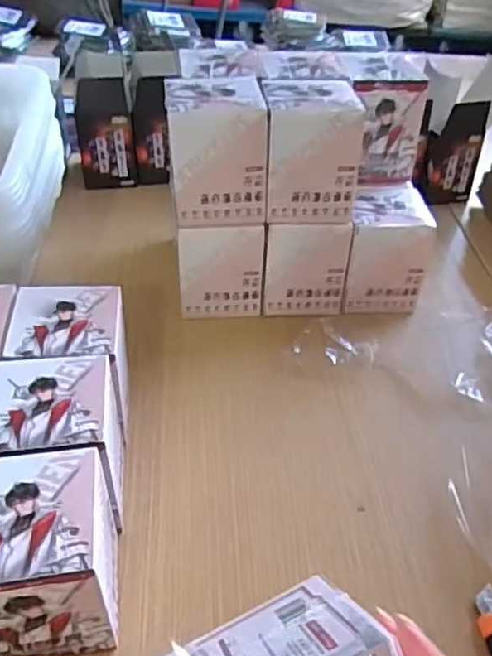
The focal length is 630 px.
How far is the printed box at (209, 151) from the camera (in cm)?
59.7
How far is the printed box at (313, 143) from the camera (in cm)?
61.1
